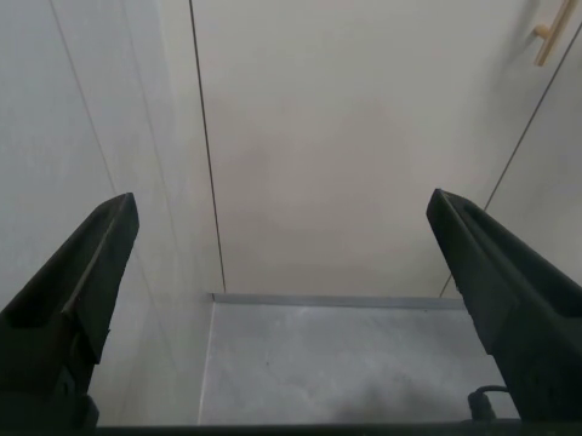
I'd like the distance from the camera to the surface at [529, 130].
The photo places the surface at [529, 130] at a depth of 57.4 cm.
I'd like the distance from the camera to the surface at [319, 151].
The photo places the surface at [319, 151] at a depth of 57.3 cm.
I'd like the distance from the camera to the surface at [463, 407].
The photo places the surface at [463, 407] at a depth of 72.4 cm.
